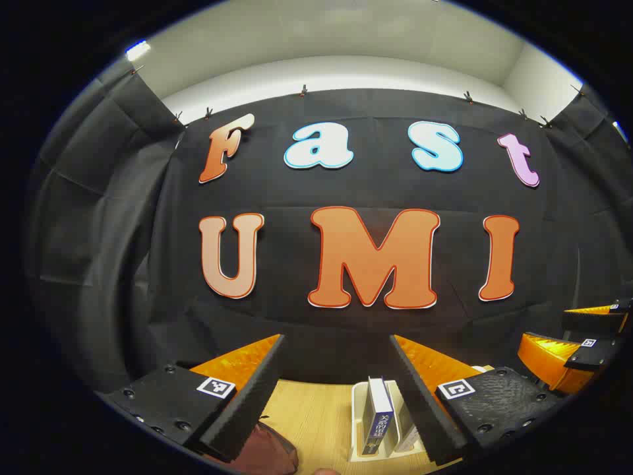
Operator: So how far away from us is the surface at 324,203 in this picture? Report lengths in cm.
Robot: About 61.9 cm.
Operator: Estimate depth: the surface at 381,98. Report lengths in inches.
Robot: About 25.2 in.
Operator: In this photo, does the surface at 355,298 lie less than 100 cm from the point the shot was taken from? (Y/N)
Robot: Y.
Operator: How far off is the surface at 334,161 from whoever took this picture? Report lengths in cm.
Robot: About 63.8 cm.
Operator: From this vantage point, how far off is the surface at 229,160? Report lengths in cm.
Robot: About 73.8 cm.
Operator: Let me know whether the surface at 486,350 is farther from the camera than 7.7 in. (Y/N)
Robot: Y.
